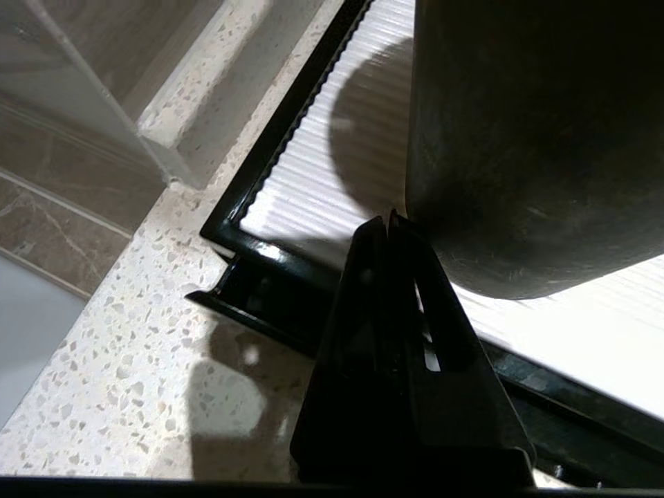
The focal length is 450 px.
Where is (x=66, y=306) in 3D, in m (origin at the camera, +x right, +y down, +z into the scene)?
(-0.253, 0.055, 0.438)

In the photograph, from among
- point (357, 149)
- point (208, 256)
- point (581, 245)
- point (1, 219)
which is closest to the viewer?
point (581, 245)

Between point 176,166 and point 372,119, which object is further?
point 176,166

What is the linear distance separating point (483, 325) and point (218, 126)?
5.64 inches

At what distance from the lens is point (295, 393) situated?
0.181 meters

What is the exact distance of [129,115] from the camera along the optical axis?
0.172 meters

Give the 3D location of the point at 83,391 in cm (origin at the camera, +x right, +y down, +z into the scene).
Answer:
(-10.2, 5.9, 18.7)

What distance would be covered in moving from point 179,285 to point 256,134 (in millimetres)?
82

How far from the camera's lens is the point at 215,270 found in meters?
0.201

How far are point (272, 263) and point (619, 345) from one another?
0.099 metres

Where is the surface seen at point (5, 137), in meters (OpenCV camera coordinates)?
(-0.373, -0.127, 0.528)

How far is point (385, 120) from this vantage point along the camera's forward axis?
0.483 feet

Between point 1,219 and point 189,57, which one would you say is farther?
point 1,219

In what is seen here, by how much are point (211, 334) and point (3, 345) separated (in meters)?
0.348

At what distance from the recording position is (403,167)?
141mm

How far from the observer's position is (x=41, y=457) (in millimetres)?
180

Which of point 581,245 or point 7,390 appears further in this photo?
point 7,390

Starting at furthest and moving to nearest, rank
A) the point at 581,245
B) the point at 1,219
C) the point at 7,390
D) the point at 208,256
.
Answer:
1. the point at 1,219
2. the point at 7,390
3. the point at 208,256
4. the point at 581,245

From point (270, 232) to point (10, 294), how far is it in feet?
1.392

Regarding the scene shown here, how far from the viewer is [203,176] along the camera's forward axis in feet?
0.679

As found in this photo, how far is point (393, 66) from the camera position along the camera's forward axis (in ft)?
0.507

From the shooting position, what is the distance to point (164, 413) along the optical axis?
0.598 ft

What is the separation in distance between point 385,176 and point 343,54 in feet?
0.165
